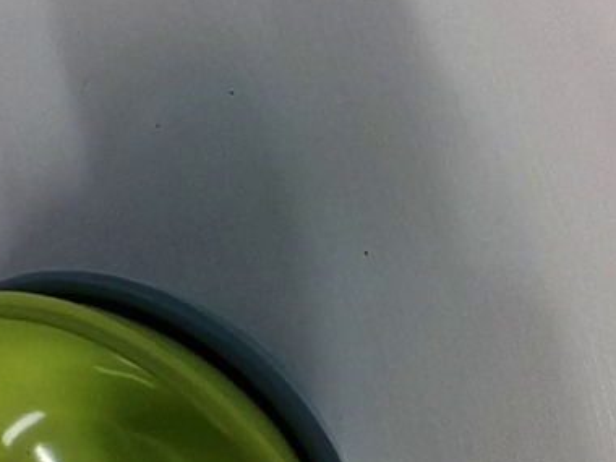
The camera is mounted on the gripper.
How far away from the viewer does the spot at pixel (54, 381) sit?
11.8 cm.
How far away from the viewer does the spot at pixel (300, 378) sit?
13.6 cm.
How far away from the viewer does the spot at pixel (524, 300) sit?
13.0 cm.
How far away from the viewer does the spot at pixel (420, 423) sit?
13.2 cm.
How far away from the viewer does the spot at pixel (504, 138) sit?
13.3 cm.
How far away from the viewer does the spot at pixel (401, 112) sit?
13.7 cm.
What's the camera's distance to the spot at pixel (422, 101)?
13.6 cm.
